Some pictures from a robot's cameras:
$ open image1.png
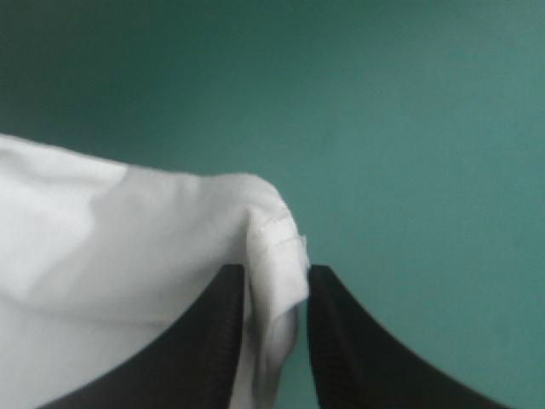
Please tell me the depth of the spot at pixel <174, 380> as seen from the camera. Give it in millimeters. 66mm
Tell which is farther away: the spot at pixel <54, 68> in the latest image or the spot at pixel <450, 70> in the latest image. the spot at pixel <450, 70> in the latest image
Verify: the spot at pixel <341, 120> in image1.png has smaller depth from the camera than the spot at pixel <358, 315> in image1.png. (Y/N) N
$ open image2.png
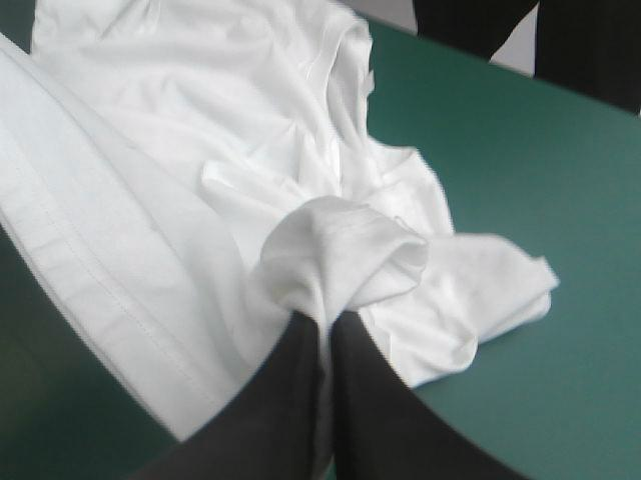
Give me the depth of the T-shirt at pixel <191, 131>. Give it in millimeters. 361mm
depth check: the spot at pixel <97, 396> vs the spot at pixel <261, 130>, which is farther the spot at pixel <261, 130>
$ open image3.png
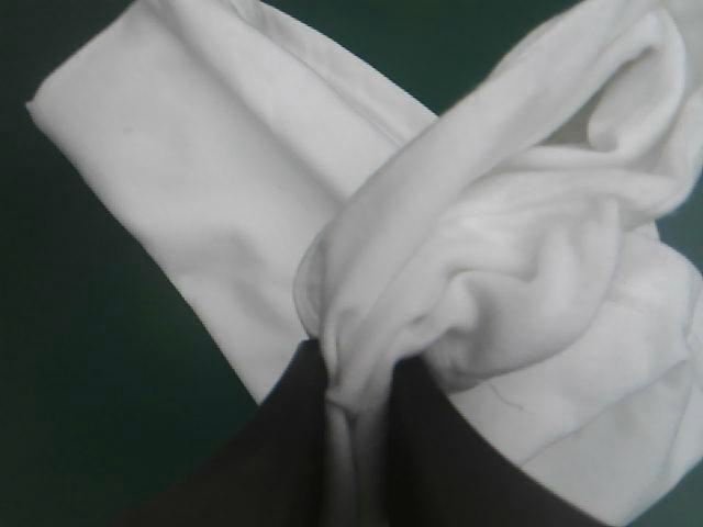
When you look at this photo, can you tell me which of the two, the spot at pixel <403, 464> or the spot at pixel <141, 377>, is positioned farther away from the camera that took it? the spot at pixel <141, 377>
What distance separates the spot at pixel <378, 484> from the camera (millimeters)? 112mm
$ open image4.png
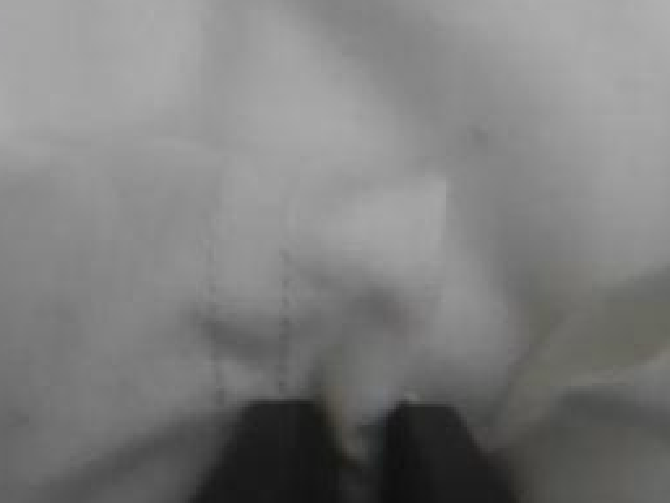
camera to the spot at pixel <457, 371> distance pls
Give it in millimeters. 122mm
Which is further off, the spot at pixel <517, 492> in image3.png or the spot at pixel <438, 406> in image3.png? the spot at pixel <438, 406> in image3.png
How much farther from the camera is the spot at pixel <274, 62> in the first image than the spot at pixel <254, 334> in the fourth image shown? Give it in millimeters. 83mm
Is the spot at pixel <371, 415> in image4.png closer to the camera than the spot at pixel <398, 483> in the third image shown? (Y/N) N
